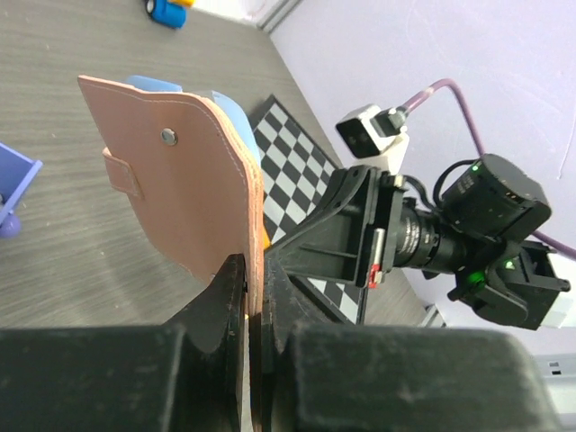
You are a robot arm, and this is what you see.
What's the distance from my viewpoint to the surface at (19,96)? 14.4 inches or so.
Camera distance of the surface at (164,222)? Around 7.0 inches.
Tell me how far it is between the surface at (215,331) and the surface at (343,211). I get 10.0 inches.
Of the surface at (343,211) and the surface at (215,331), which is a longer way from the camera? The farther one is the surface at (343,211).
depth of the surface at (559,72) I'd estimate 25.4 inches.
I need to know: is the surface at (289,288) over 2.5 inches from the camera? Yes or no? yes
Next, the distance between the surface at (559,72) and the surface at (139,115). Around 28.5 inches, point to point.
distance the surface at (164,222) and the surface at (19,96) Somewhere around 12.1 inches.
